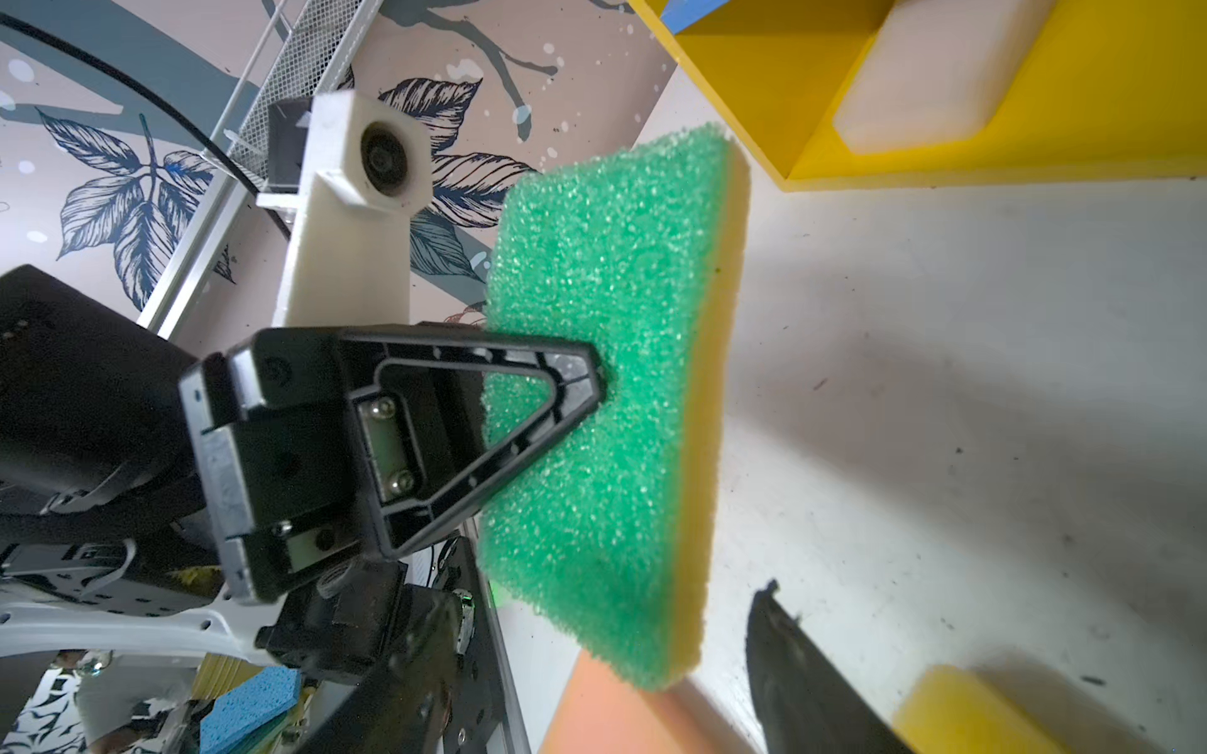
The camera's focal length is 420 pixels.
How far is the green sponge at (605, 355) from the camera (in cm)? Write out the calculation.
Actual span ≈ 11.7 cm
Opposite edges: (576, 638), (627, 152)
Span in pixels = sqrt((627 - 576)^2 + (638 - 152)^2) = 489 px
Depth = focal length * actual span / span in pixels = 420 * 11.7 / 489 = 10.0 cm
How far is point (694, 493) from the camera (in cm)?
9.6
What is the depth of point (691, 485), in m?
0.096
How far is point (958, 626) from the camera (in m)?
0.150
